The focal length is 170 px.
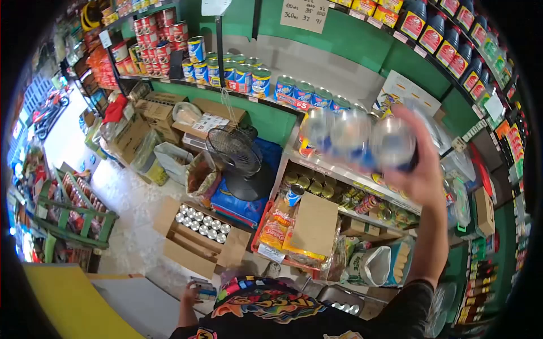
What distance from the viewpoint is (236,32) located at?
64.2 cm

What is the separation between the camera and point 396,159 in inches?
7.66

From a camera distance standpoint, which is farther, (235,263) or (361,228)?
(235,263)

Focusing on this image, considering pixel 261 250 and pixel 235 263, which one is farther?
pixel 235 263

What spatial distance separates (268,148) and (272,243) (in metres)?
0.65

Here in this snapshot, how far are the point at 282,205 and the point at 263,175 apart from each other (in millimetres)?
366

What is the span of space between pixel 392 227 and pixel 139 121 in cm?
210.0

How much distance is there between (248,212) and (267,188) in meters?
0.21

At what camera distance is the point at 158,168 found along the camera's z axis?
1304 millimetres

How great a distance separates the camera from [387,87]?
57.8 centimetres

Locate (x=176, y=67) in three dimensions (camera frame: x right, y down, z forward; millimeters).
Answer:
(-493, -551, 668)

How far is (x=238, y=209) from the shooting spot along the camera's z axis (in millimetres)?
1198

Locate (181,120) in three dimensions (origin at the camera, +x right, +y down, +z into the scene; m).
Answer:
(-0.657, -0.395, 1.094)

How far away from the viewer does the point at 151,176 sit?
136.7cm

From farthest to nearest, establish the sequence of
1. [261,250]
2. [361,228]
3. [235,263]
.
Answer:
[235,263] > [361,228] > [261,250]

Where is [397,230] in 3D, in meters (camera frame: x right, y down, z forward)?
(0.853, 0.379, 0.911)

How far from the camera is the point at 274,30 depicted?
0.59 meters

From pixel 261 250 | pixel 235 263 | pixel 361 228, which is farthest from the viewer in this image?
pixel 235 263

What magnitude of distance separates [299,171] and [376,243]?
0.85 m

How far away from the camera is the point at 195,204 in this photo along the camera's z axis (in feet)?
4.78

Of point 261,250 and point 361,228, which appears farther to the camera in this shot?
point 361,228

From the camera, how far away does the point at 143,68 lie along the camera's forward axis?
675 mm

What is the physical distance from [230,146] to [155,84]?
4.446 feet
